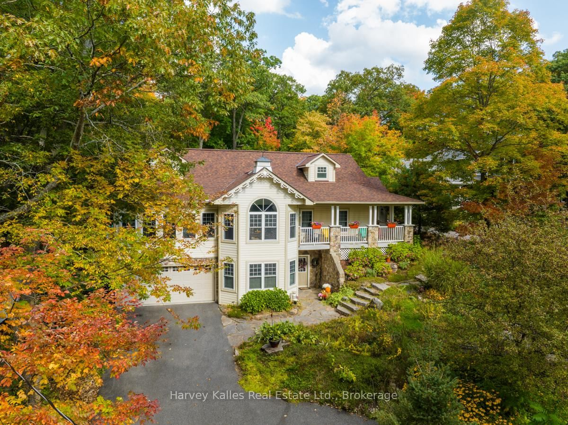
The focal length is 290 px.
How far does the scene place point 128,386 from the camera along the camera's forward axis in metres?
9.23

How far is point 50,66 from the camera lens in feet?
23.3

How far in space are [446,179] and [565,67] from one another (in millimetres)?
17313

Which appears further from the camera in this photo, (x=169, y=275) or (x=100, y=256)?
(x=169, y=275)

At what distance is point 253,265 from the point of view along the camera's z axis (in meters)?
15.3

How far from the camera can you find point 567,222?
7305 mm

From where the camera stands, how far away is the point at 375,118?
2738cm

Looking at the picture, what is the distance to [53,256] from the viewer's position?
5.98 meters

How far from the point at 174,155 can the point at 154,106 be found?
101 inches

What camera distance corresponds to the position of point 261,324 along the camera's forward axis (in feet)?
44.0

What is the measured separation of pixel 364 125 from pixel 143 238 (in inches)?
845

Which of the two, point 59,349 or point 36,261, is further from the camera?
point 36,261

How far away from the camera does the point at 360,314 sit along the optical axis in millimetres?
13219

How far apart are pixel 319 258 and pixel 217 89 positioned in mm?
12464

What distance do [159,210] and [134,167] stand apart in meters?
1.46

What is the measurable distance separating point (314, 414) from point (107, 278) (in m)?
6.95

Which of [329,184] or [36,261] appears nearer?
[36,261]

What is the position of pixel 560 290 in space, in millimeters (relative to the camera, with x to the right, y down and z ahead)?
(5996, 1706, 6328)

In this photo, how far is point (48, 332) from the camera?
15.2 ft

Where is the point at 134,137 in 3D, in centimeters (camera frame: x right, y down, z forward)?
(-526, -263, 1027)

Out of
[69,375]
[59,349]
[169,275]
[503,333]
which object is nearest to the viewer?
[59,349]

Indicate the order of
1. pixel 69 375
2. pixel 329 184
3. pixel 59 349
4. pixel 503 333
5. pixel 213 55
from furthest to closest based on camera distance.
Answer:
pixel 329 184
pixel 213 55
pixel 503 333
pixel 69 375
pixel 59 349

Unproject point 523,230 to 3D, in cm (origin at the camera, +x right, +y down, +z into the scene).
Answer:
(578, 43, 704)
